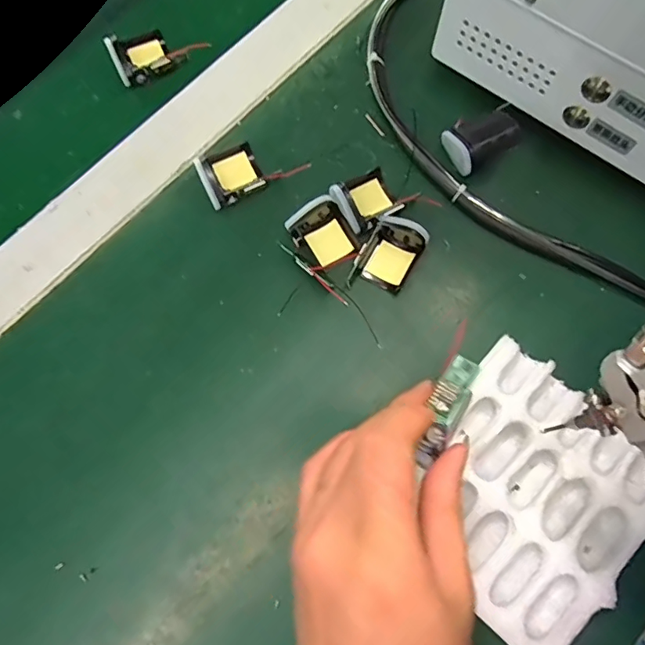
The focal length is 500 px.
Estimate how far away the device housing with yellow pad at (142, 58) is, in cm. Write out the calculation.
Endpoints: (123, 84), (181, 57)
Real size ≈ 4.9 cm
Apparent size = √((181 − 123)² + (84 − 57)²) = 64 px
Depth = focal length × real size / apparent size = 500 × 4.9 / 64 = 38.3 cm
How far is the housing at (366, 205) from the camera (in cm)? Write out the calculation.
Endpoints: (338, 182), (363, 233)
Real size ≈ 3.8 cm
Apparent size = √((363 − 338)² + (233 − 182)²) = 57 px
Depth = focal length × real size / apparent size = 500 × 3.8 / 57 = 33.3 cm
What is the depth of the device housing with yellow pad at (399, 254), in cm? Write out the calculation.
Endpoints: (412, 220), (379, 286)
Real size ≈ 4.8 cm
Apparent size = √((412 − 379)² + (286 − 220)²) = 74 px
Depth = focal length × real size / apparent size = 500 × 4.8 / 74 = 32.4 cm
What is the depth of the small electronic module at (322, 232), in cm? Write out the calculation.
Endpoints: (303, 206), (338, 262)
Real size ≈ 4.4 cm
Apparent size = √((338 − 303)² + (262 − 206)²) = 66 px
Depth = focal length × real size / apparent size = 500 × 4.4 / 66 = 33.3 cm
